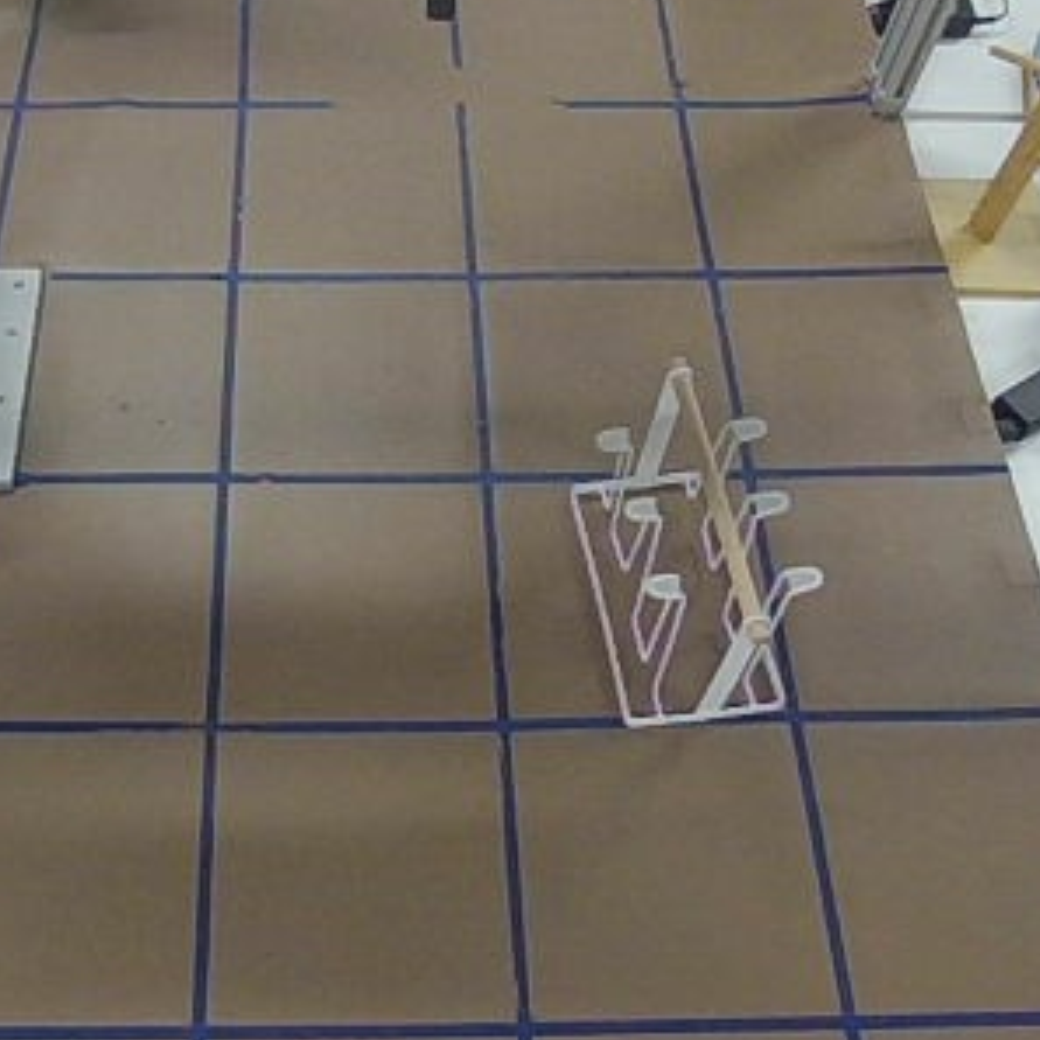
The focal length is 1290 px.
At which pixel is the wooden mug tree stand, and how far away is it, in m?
(989, 236), 1.397 m
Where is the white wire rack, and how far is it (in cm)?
(691, 600), 111.7 cm
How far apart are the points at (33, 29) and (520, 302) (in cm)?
67.3
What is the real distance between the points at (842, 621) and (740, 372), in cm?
26.6
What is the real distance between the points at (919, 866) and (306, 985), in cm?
48.1
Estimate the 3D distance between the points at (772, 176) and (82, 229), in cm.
72.2
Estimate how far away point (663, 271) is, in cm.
129.8
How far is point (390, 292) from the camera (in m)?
1.283
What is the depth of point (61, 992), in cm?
95.7
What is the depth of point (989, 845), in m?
1.005
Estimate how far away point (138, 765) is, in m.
1.046
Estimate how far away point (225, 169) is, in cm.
136.9
